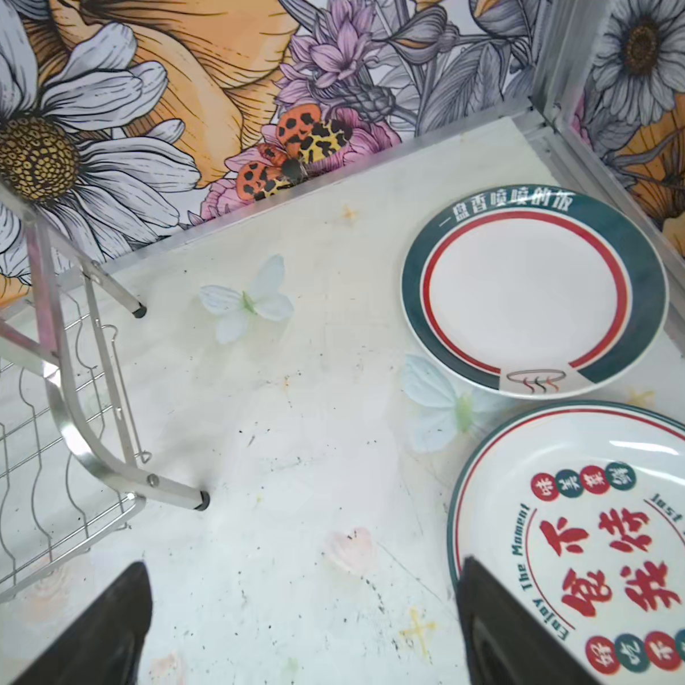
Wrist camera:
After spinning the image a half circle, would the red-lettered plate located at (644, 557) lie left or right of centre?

left

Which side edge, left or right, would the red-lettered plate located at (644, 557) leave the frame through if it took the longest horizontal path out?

left

